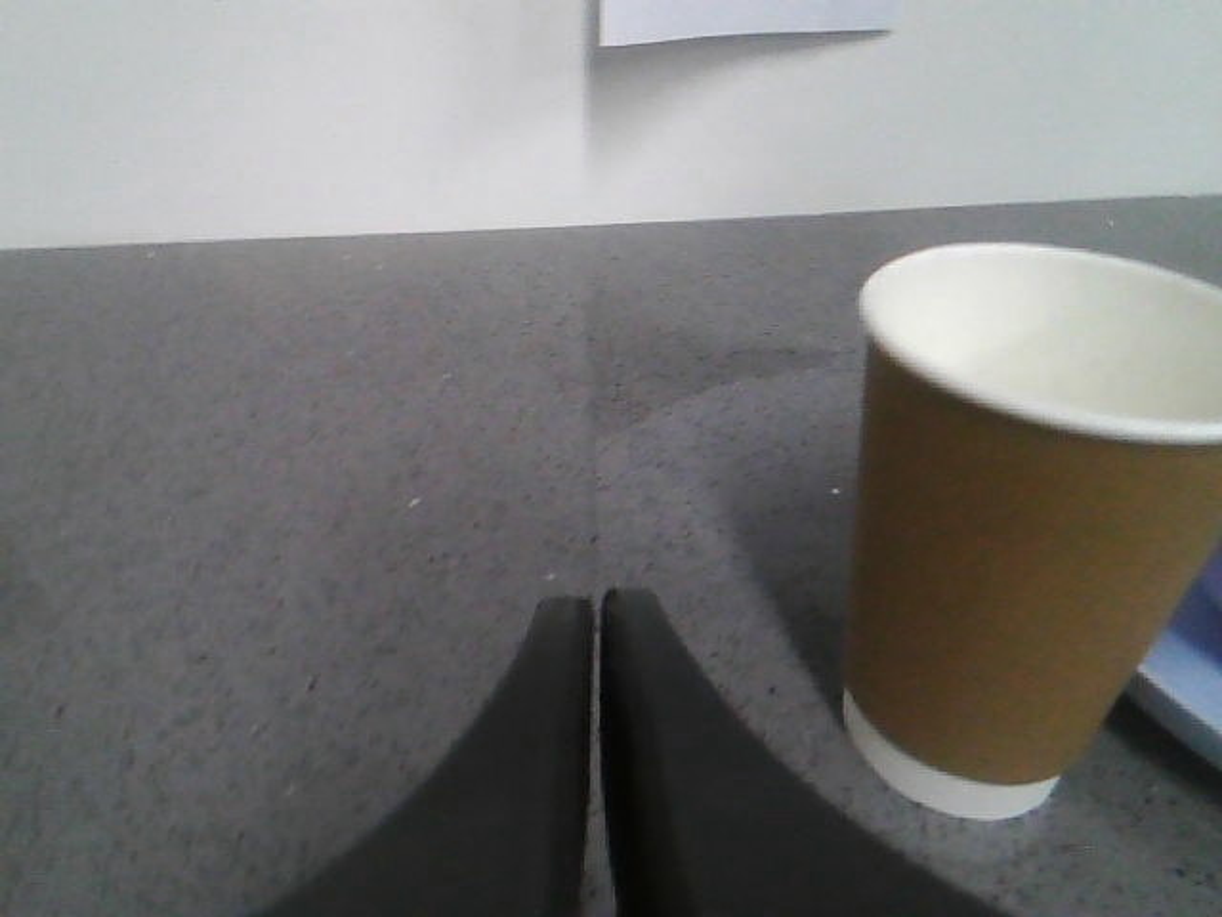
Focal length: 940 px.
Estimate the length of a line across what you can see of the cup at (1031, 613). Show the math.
Physical size ≈ 13.9 cm
Edge pixels: (1023, 811), (1048, 248)
Size in the image = sqrt((1048 - 1023)^2 + (811 - 248)^2) = 564 px
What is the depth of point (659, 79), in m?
0.557
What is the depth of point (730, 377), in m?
0.433
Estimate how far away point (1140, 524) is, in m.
0.177
